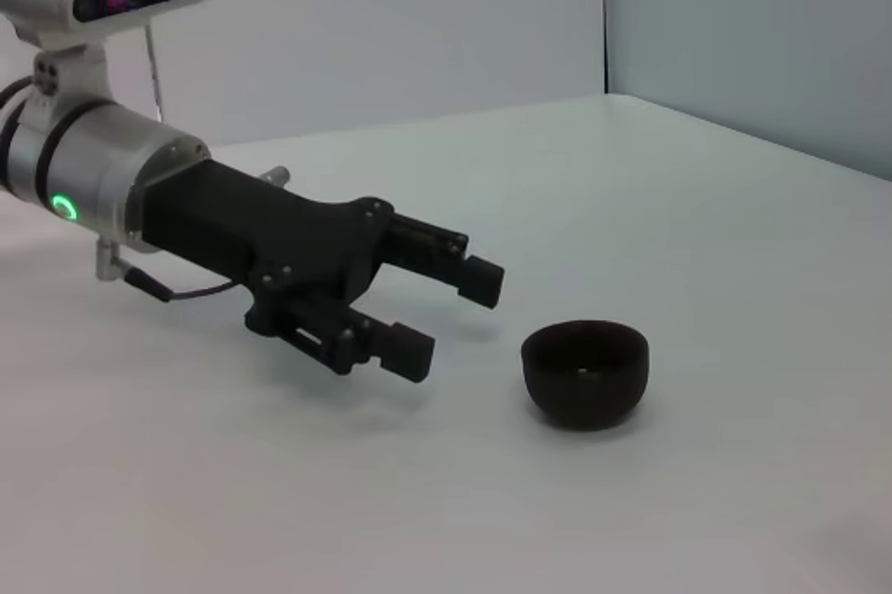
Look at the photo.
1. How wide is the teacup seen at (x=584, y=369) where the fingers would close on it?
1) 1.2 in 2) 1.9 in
2)
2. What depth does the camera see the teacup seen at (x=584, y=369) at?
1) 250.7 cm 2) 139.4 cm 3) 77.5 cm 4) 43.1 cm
4)
